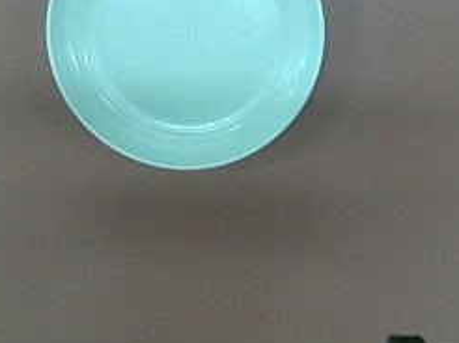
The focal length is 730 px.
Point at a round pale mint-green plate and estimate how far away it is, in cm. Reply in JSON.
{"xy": [183, 32], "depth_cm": 53.3}
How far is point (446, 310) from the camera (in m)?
0.57
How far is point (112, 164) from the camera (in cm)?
55.6
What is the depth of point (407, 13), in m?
0.53
